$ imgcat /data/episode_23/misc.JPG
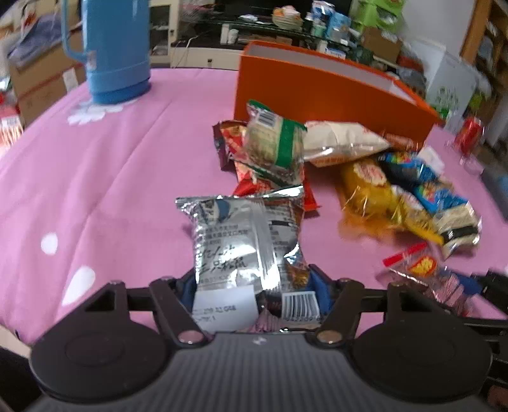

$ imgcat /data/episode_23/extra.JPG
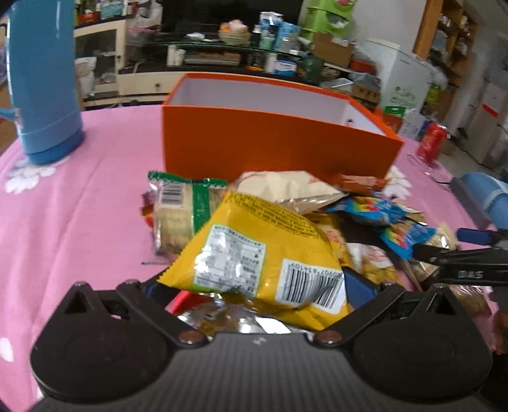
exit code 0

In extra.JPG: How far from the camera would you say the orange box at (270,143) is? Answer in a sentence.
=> The orange box at (270,143) has a depth from the camera of 24.0 cm.
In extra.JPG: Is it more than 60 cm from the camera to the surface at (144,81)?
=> yes
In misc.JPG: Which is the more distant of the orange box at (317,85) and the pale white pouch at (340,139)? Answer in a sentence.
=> Of the two, the orange box at (317,85) and the pale white pouch at (340,139), the farther is the orange box.
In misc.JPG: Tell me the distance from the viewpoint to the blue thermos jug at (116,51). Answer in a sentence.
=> The blue thermos jug at (116,51) has a depth from the camera of 26.9 cm.
